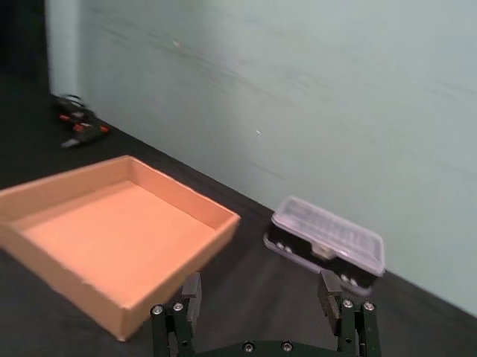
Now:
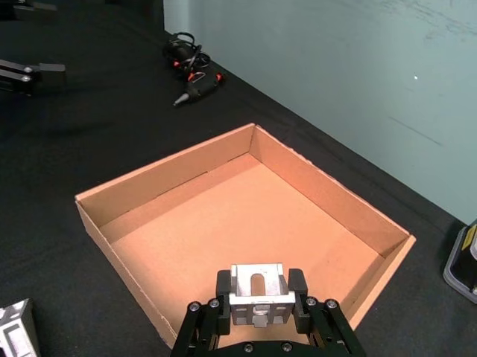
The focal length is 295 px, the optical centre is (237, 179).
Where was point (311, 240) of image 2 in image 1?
[174, 229]
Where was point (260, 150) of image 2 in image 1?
[135, 175]
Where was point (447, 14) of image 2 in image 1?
[266, 91]
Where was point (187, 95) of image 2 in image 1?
[75, 140]
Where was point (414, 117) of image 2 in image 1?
[261, 158]
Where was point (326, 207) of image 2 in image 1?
[186, 209]
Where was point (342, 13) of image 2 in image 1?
[203, 87]
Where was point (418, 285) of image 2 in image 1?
[247, 249]
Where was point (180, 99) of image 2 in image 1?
[68, 143]
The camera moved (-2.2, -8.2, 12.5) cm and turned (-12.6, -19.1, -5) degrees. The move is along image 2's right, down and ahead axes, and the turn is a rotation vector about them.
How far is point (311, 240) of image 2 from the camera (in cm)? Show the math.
In image 1: (174, 229)
Lens distortion: small
Corrected for the turn = (174, 229) rotated by (12.6, 19.1, 5) degrees = (273, 162)
Disparity in y = 162 - 240 = -78 px
Pixels from centre = 162 - 179 = -17 px
Depth = (focal length * move down - pixels from centre * move ahead) / disparity = (295 * (-8.2) - (-17) * 12.5) / (-78) = (-2419 - (-212.5)) / (-78) = -2206.5 / (-78) = 28.3 cm
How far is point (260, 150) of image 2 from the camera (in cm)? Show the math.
In image 1: (135, 175)
Lens distortion: small
Corrected for the turn = (135, 175) rotated by (12.6, 19.1, 5) degrees = (240, 106)
Disparity in y = 106 - 150 = -44 px
Pixels from centre = 106 - 179 = -73 px
Depth = (focal length * move down - pixels from centre * move ahead) / disparity = (295 * (-8.2) - (-73) * 12.5) / (-44) = (-2419 - (-912.5)) / (-44) = -1506.5 / (-44) = 34.2 cm
